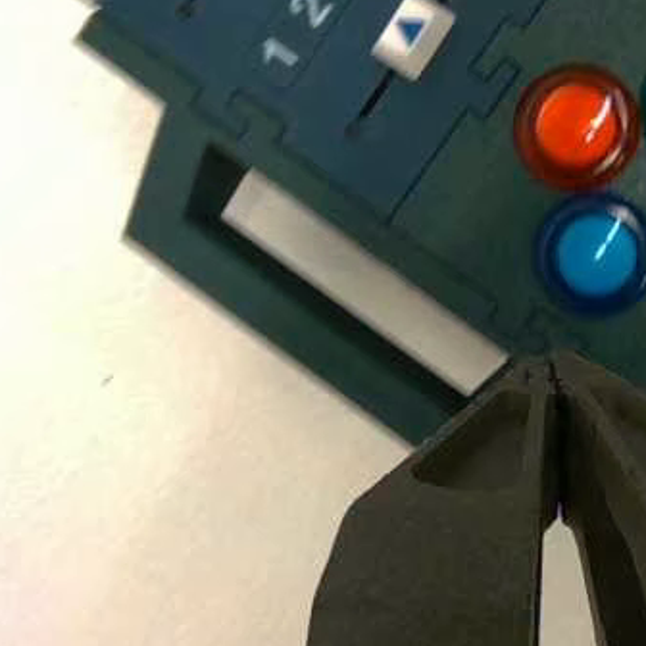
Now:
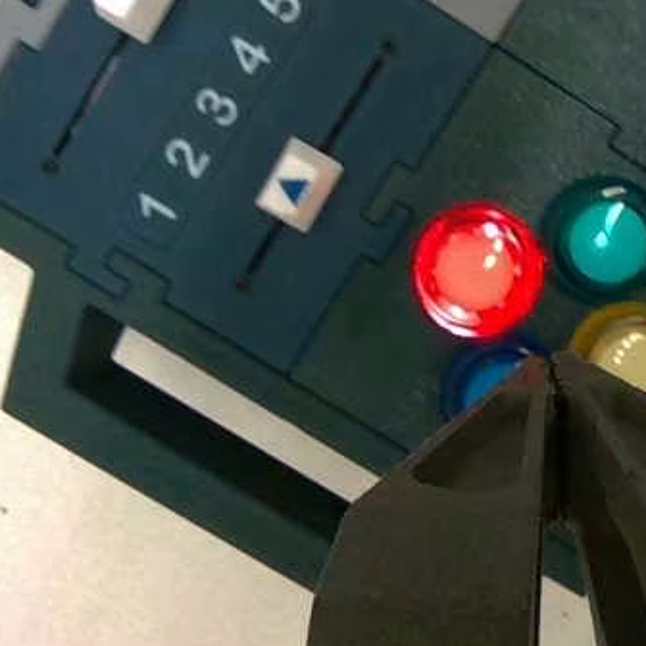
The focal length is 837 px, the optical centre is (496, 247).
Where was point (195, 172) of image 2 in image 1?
[316, 21]
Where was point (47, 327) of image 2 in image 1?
[171, 162]
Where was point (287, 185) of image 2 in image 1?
[403, 25]
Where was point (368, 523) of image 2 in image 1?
on the gripper
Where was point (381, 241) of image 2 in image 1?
[487, 95]
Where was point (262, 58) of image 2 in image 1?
out of view
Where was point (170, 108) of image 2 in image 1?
out of view
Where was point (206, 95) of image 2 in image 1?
out of view
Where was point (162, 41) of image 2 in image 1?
out of view
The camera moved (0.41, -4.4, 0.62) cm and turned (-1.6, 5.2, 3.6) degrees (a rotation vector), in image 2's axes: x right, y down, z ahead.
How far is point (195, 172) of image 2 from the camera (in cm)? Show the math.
Match in image 1: (316, 21)
Lens distortion: small
Without the rotation = (316, 21) rotated by (1.6, -5.2, -3.6) degrees = (218, 4)
Parallax in y = 4 - 172 = -168 px
Pixels from centre = 4 - 247 = -243 px
Depth = (focal length * move down - pixels from centre * move ahead) / parallax = (837 * (-4.4) - (-243) * 0.62) / (-168) = (-3682.8 - (-150.66)) / (-168) = -3532.14 / (-168) = 21.0 cm
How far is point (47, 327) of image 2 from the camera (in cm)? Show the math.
Match in image 1: (171, 162)
Lens distortion: small
Without the rotation = (171, 162) rotated by (1.6, -5.2, -3.6) degrees = (73, 158)
Parallax in y = 158 - 327 = -169 px
Pixels from centre = 158 - 247 = -89 px
Depth = (focal length * move down - pixels from centre * move ahead) / parallax = (837 * (-4.4) - (-89) * 0.62) / (-169) = (-3682.8 - (-55.18)) / (-169) = -3627.62 / (-169) = 21.5 cm
